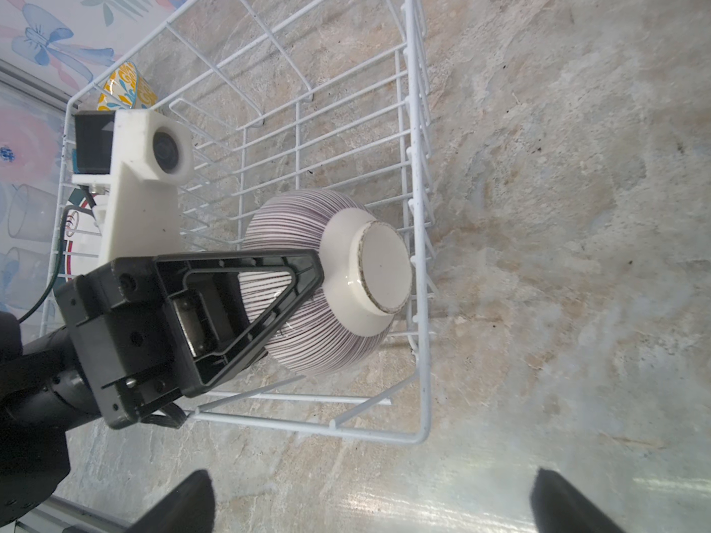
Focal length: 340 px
Which side would I find the purplish striped bowl near (334, 333) on relative to my fingers, left or right?
Answer:
left
From the fingertips, how far forward (along the gripper axis) is the purplish striped bowl near (334, 333)? Answer in centimeters.
Answer:
9.2 cm
